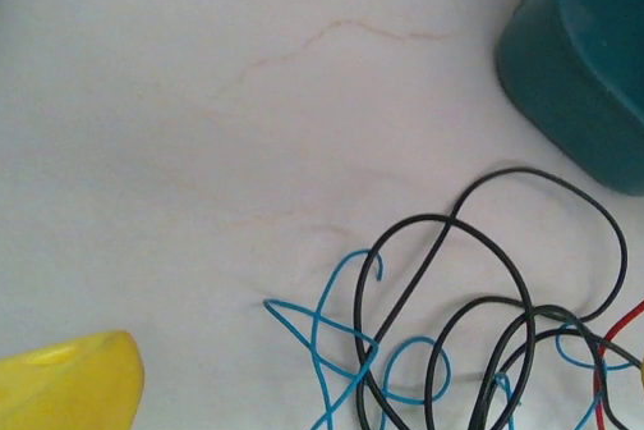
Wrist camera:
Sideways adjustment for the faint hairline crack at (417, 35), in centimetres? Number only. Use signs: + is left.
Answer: -1.6
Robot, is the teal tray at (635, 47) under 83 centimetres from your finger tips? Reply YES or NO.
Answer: YES
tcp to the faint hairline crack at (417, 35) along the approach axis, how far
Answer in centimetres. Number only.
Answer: 21.8
